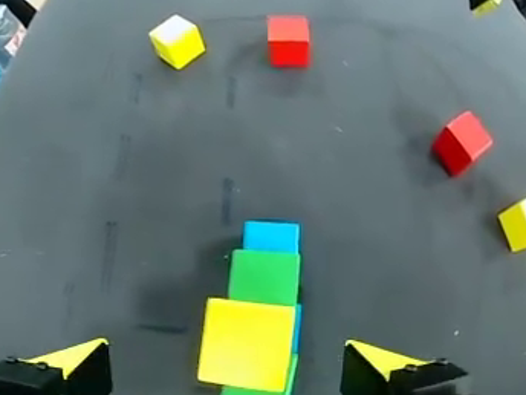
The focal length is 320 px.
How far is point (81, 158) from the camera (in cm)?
24.5
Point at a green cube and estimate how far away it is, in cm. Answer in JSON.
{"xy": [262, 274], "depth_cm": 13.9}
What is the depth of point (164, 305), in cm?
20.4
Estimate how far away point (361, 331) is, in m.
0.178
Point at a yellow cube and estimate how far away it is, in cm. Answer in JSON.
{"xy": [176, 37], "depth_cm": 22.3}
